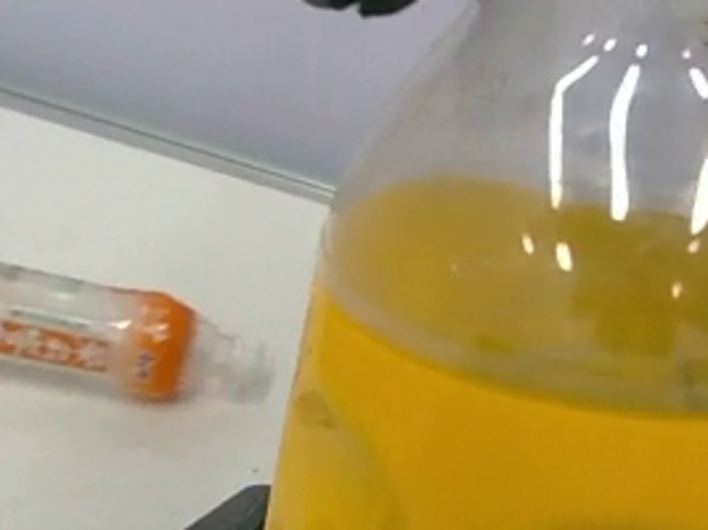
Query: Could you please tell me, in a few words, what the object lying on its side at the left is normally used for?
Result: Holding a drink
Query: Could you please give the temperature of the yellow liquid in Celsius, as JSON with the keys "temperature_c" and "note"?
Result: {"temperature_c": null, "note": "The temperature can't be told from the photo."}
Query: Can you measure the spot at pixel (181,46) to the orange drink bottle at (33,321) (millimetres)?
Result: 329mm
Query: Which is the far one, the spot at pixel (295,75) or the orange drink bottle at (33,321)?
Result: the spot at pixel (295,75)
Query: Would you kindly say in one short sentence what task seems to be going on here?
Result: The gripper seems to be handling or approaching bottles on a white surface.
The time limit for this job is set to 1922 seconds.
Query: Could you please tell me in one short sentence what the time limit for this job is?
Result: The time limit for this job is 1922 seconds.
